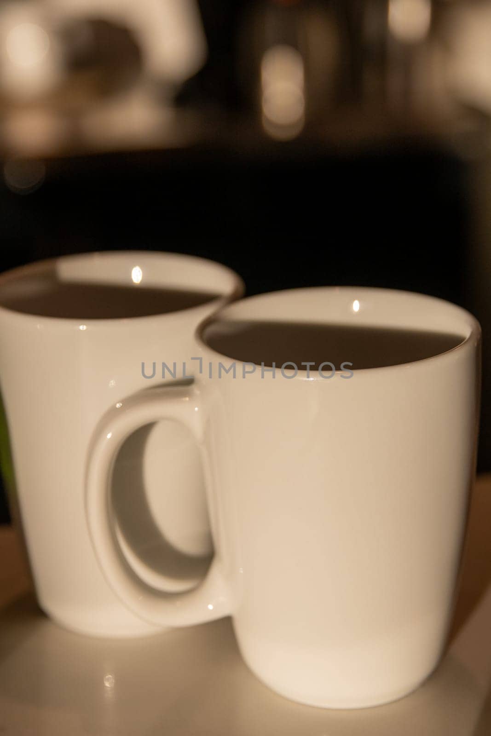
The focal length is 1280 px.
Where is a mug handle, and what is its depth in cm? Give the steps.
Position in the image: (103, 523)
Edges: (129, 397), (165, 625)
Span in the image = √((165 - 129)² + (625 - 397)²) = 231 px
Real span ≈ 6.9 cm
Distance from the camera = focal length × real span / span in the image = 1280 × 6.9 / 231 = 38.2 cm
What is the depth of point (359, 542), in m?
0.359
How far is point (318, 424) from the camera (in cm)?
35.0
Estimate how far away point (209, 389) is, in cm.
37.1
